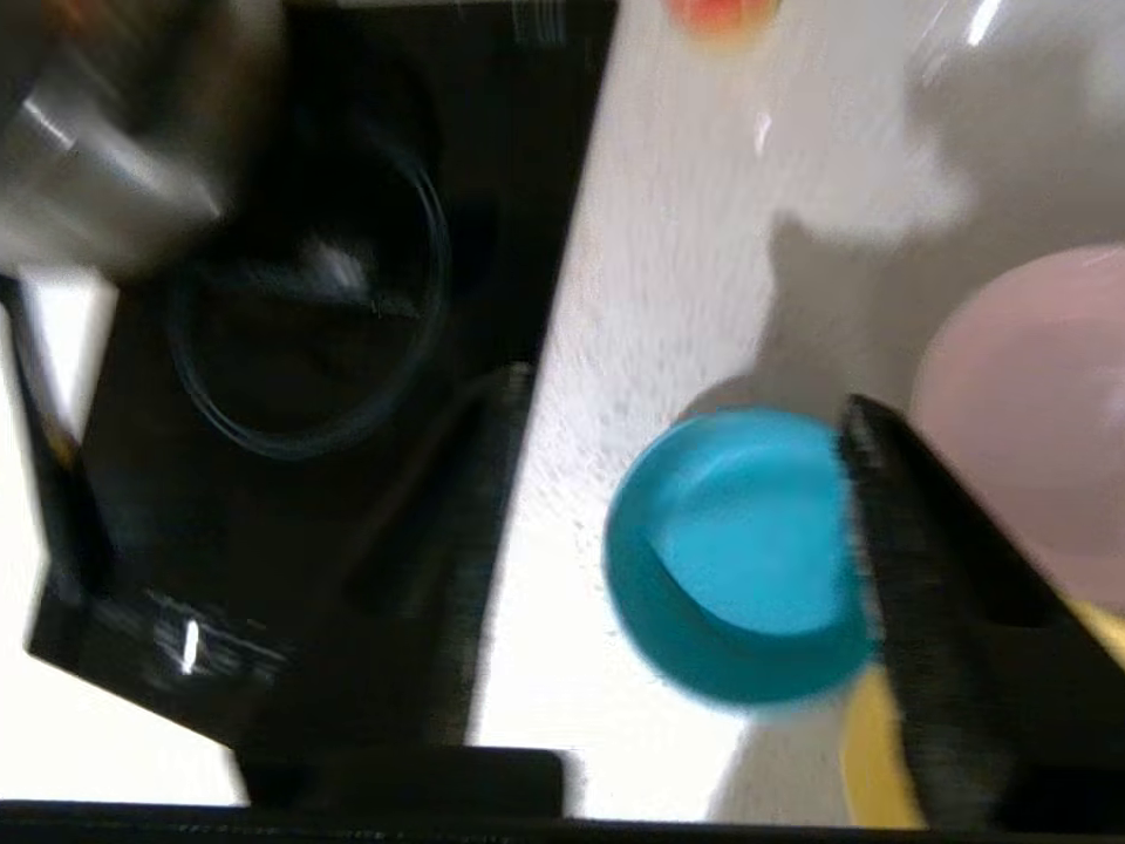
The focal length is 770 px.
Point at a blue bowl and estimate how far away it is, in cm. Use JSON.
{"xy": [731, 550], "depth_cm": 34.0}
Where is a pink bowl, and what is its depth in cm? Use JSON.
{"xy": [1119, 412], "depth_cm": 31.1}
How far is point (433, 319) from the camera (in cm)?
41.3
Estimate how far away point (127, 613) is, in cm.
45.6
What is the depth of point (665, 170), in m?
0.386
